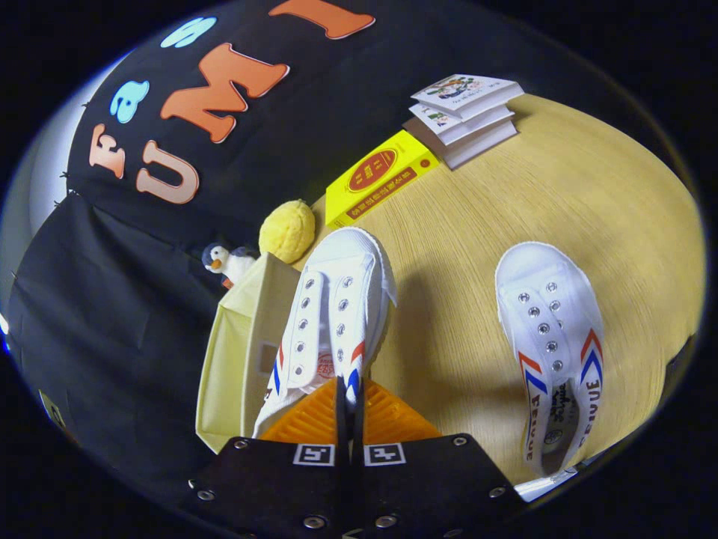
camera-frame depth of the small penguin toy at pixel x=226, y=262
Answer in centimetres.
69.1 centimetres or so.
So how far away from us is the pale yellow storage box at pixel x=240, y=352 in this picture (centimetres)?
The pale yellow storage box at pixel x=240, y=352 sits about 36.1 centimetres away.
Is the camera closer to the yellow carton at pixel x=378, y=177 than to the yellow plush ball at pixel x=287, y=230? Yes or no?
Yes
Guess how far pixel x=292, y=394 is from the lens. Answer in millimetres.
Maybe 129 millimetres.
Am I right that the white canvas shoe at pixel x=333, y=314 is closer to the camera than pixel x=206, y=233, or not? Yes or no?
Yes
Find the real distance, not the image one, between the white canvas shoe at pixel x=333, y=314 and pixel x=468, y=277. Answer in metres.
Just about 0.175 metres.
